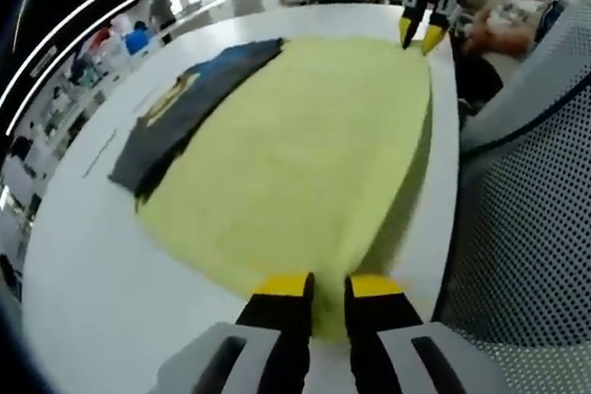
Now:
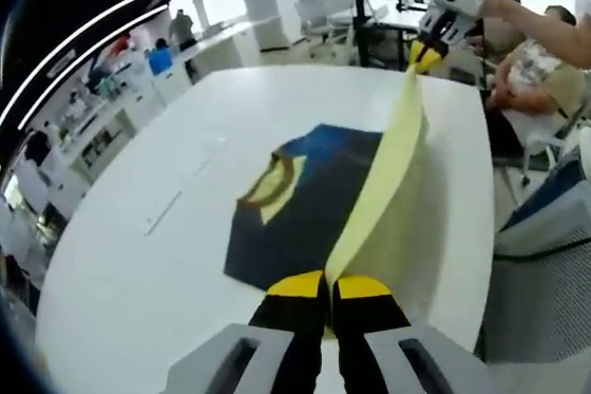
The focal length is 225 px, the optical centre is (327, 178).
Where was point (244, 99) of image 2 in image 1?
[193, 46]
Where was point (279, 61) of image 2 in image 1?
hidden
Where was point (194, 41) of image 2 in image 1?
[174, 20]
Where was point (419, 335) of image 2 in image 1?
on the gripper
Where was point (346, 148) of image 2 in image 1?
[266, 54]
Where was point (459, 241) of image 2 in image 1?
[395, 123]
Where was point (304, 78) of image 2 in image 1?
[253, 19]
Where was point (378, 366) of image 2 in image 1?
on the gripper
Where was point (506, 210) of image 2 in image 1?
hidden
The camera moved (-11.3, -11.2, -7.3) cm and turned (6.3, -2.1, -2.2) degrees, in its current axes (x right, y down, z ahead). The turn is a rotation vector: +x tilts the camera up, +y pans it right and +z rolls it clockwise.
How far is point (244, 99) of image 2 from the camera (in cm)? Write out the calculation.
Same point in image 1: (193, 46)
Lens distortion: too large to triangulate
Depth ≈ 63.3 cm
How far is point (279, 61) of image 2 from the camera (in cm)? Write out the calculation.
Same point in image 1: hidden, so can't triangulate
Depth ≈ 322.0 cm
